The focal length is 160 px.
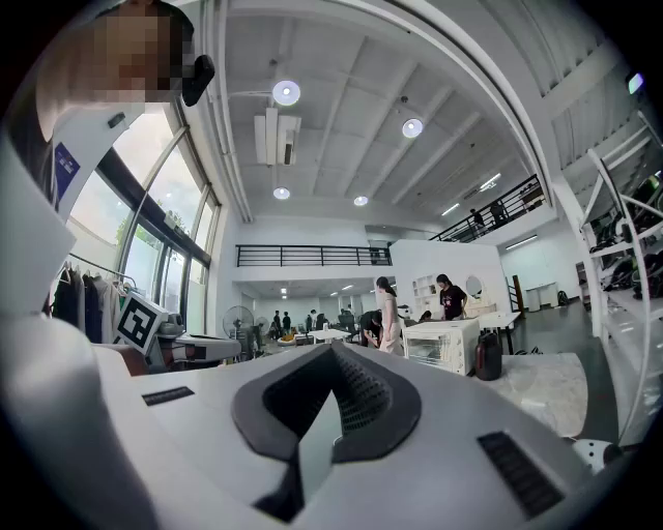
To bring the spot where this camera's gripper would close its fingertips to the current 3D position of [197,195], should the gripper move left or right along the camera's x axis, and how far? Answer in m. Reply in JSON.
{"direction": "left", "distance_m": 3.186}

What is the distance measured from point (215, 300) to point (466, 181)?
9733 mm

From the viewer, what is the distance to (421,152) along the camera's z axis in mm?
4276

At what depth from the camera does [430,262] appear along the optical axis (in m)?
4.344

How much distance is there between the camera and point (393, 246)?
595.1 centimetres

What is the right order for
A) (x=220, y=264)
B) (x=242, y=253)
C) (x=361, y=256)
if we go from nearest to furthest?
(x=220, y=264) < (x=242, y=253) < (x=361, y=256)

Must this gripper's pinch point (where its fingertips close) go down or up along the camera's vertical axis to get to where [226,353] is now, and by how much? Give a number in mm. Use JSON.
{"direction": "down", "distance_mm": 78}

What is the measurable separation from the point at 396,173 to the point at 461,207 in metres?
3.823

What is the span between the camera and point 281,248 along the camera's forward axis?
5263 millimetres

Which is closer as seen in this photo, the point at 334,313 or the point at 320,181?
the point at 320,181

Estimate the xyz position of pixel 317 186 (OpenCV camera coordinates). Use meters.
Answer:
(-0.568, -3.060, 5.596)

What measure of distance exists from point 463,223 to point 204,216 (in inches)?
323.39

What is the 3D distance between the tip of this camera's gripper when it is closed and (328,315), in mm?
6833

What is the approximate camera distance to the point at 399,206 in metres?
6.889

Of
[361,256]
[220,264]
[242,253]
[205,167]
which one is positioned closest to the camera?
[205,167]

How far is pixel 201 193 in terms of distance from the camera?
2.962 meters

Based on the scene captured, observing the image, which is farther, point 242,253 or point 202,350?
point 242,253

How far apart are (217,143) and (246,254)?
340.4cm

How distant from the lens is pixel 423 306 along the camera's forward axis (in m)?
4.495

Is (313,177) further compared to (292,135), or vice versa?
(313,177)

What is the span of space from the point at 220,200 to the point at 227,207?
0.301 metres

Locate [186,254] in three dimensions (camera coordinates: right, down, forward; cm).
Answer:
(-296.1, -25.6, 250.9)

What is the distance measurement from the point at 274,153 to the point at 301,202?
100.10 inches

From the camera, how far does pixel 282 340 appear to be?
5.942 m

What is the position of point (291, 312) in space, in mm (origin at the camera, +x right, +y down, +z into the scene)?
(-1803, 2017, 6669)

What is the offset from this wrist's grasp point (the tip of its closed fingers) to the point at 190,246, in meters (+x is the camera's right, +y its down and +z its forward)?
(-2.887, -0.456, 2.422)

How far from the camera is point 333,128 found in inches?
140.82
